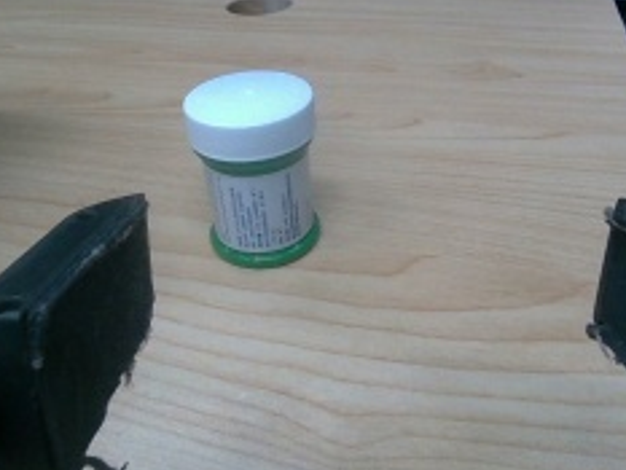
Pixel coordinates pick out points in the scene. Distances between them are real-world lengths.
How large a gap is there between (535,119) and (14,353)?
250mm

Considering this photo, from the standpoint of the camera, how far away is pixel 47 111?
300 millimetres

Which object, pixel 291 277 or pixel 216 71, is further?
pixel 216 71

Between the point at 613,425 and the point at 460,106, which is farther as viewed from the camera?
the point at 460,106

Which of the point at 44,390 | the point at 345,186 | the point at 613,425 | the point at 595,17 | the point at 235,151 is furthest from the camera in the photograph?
the point at 595,17

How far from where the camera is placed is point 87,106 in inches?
11.85

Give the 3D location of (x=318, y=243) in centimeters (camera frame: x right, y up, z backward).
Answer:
(0.2, -0.3, -20.4)

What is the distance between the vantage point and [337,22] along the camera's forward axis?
1.245ft

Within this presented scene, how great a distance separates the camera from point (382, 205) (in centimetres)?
22.0

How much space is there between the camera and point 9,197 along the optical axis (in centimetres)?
23.9

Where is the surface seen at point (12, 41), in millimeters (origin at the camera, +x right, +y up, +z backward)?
(-204, 132, -388)

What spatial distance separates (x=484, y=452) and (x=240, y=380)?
6.5 centimetres

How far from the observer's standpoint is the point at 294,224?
7.60 inches

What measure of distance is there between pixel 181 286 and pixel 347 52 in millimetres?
202

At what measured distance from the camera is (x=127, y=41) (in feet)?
1.229

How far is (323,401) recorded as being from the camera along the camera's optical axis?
0.154m

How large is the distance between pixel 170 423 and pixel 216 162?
7.3 cm

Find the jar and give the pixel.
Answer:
(251, 167)
